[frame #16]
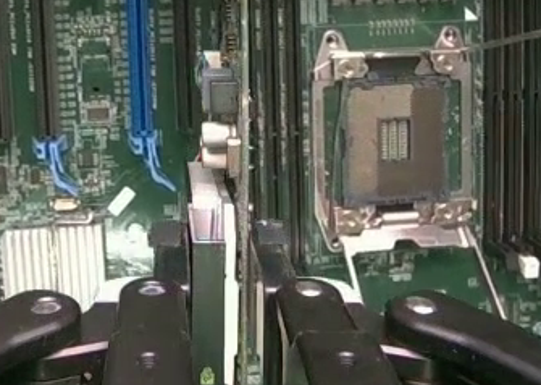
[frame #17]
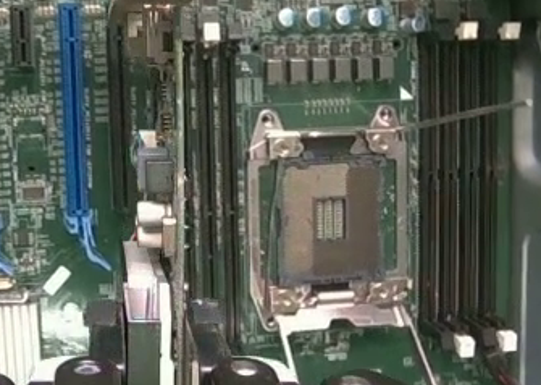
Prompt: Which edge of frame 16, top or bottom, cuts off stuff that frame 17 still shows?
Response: Top.

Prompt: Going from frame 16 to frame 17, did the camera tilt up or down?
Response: Up.

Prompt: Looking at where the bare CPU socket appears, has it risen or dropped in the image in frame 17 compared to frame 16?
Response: Dropped.

